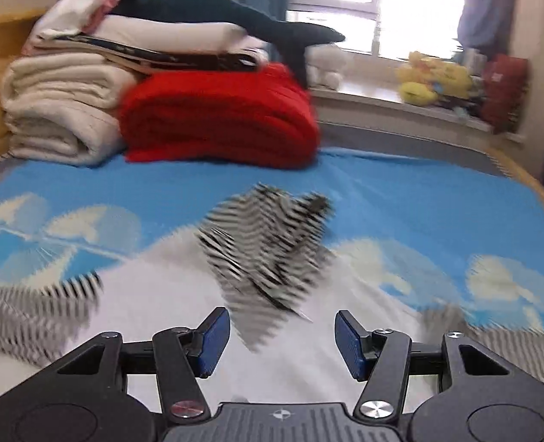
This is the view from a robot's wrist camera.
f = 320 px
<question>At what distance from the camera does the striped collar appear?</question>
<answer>It's about 566 millimeters away.</answer>
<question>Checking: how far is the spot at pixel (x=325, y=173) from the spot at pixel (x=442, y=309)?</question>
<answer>About 530 millimeters.</answer>
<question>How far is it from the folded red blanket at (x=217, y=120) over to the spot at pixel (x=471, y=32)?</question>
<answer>It comes to 1648 millimeters.</answer>
